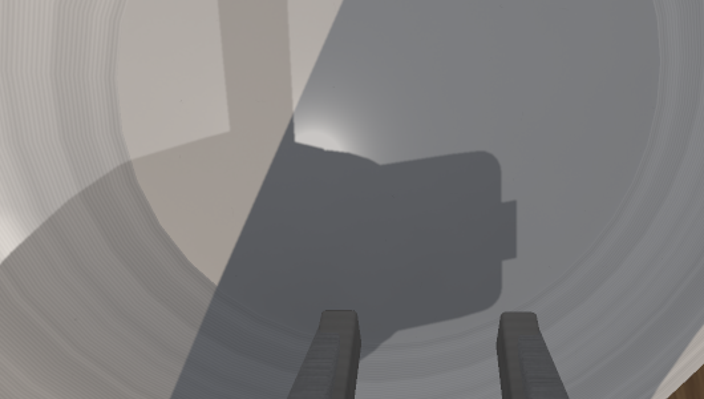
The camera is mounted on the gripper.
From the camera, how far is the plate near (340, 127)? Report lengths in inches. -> Close to 5.0 inches.
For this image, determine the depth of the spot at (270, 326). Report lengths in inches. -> About 5.8 inches from the camera.
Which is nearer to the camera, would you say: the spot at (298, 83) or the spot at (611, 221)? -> That would be the spot at (298, 83).
